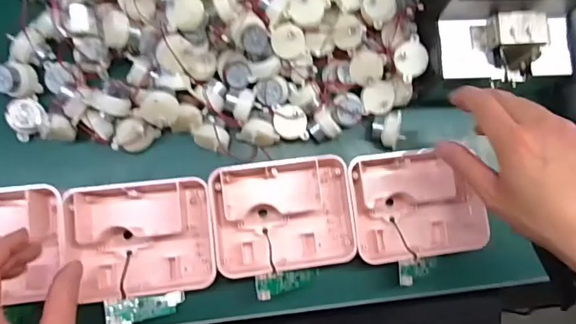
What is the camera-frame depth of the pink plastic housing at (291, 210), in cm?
43.8
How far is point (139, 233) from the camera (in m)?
0.400
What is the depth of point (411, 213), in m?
0.432
